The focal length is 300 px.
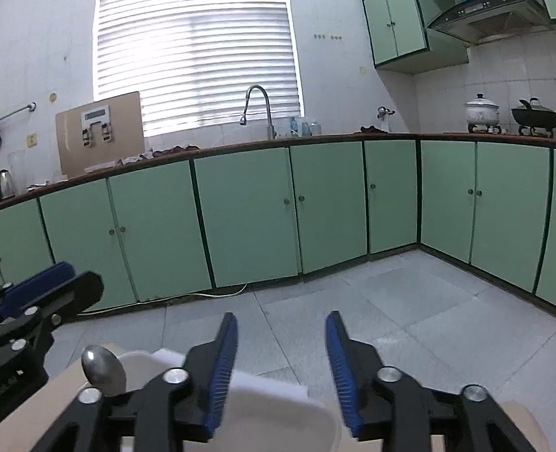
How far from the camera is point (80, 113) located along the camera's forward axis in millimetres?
1308

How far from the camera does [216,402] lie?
7.0 centimetres

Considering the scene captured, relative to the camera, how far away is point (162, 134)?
1.788 meters

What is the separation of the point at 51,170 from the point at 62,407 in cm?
194.6

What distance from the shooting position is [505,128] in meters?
1.459

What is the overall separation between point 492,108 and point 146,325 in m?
2.247

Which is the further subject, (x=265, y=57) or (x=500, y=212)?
(x=265, y=57)

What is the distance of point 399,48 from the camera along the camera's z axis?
1.719 meters

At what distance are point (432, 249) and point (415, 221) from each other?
216 millimetres

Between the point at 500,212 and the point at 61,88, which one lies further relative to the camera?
the point at 61,88

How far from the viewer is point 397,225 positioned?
5.871ft

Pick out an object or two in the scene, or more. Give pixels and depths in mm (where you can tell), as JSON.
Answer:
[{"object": "light wooden table", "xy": [517, 420]}, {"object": "metal spoon", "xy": [105, 368], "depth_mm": 146}]

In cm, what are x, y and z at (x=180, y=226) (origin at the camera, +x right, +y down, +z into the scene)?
(-48.3, -0.2, 141.0)

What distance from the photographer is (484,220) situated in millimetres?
1289

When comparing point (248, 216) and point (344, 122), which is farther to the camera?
point (344, 122)

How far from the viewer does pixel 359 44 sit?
2001 mm

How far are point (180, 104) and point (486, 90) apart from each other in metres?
2.115

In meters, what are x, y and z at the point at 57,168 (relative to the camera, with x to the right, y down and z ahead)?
(-1.497, -0.416, 1.571)
